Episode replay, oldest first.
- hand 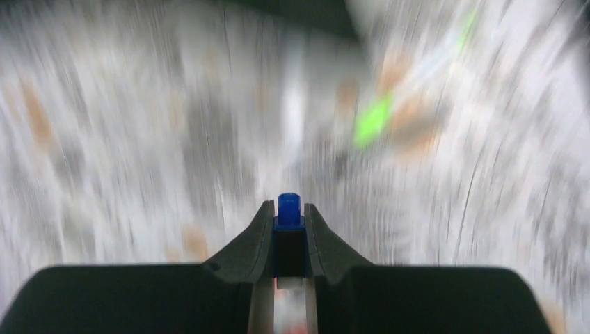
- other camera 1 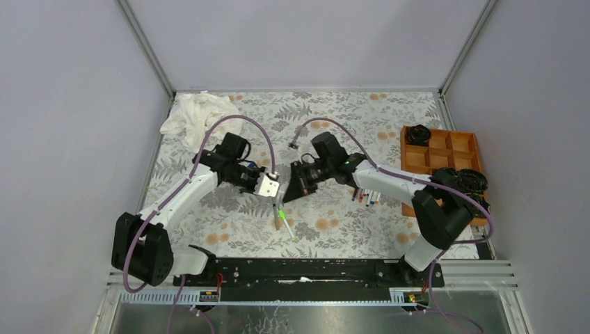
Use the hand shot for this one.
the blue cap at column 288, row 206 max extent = 0.5 inches
